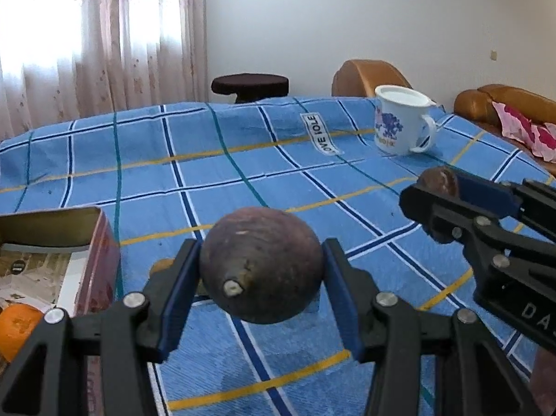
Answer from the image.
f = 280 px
- the large round purple fruit at (262, 271) width estimate: 4.8cm
- the open pink tin at (102, 255)/the large round purple fruit at (262, 271) closer to camera: the large round purple fruit
- range the blue checked tablecloth at (223, 158) to the open pink tin at (102, 255): 23.7cm
